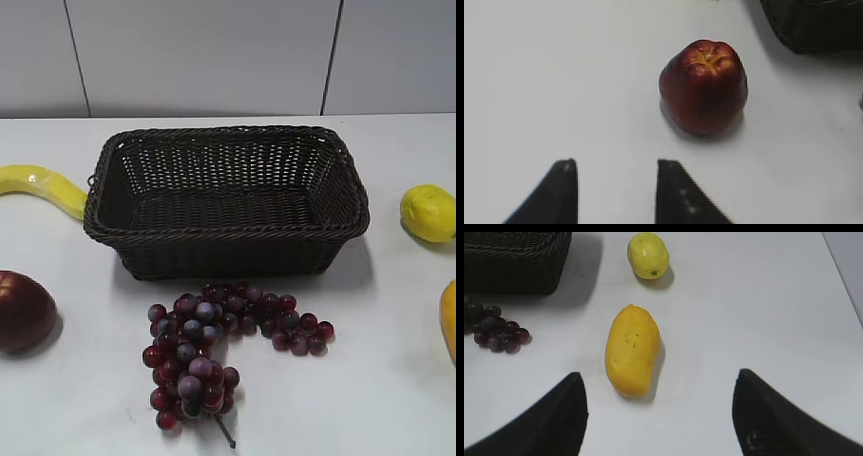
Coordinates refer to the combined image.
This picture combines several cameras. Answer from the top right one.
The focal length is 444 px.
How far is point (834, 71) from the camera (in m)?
0.414
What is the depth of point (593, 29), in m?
0.465
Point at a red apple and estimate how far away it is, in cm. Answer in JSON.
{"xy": [703, 86], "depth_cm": 33.3}
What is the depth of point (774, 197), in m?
0.340
